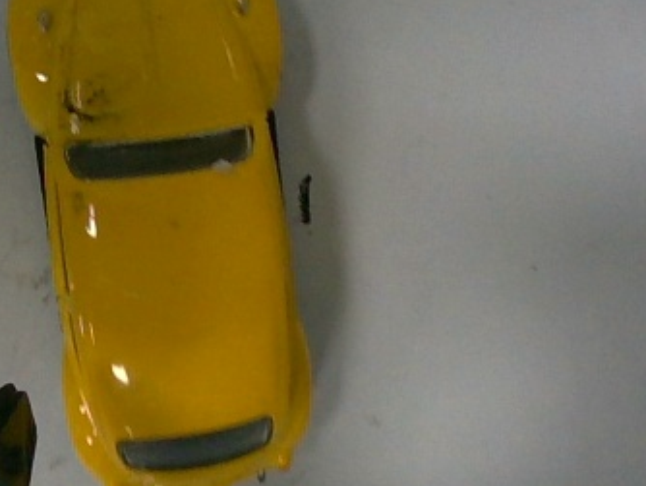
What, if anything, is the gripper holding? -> Nothing visible.
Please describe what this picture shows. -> The picture shows a yellow toy car seen from above on a plain light grey surface, with a dark object partly visible at the lower left edge.
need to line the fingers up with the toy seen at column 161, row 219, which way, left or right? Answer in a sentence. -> The lateral correction needed for the toy seen at column 161, row 219 is to the left.
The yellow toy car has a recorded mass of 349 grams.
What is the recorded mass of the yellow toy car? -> The recorded mass of the yellow toy car is 349 grams.
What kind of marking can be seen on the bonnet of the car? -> A dark, scuffed smudge.
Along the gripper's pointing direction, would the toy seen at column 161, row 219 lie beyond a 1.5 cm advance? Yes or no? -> yes
